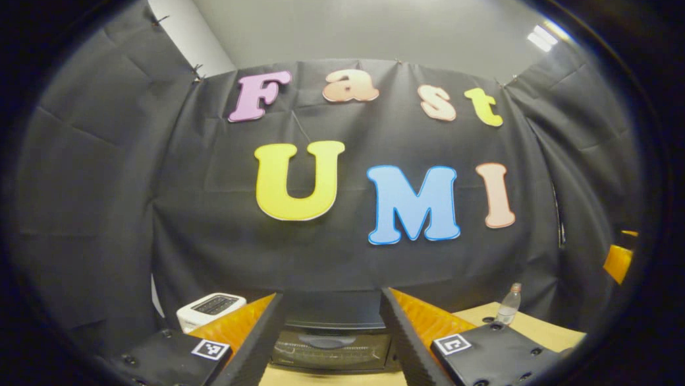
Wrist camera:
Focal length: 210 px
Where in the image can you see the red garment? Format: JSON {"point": null}
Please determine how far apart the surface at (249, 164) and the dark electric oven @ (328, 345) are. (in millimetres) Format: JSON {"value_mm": 766}
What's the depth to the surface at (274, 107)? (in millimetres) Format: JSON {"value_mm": 935}
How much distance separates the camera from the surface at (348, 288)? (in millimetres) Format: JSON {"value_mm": 676}
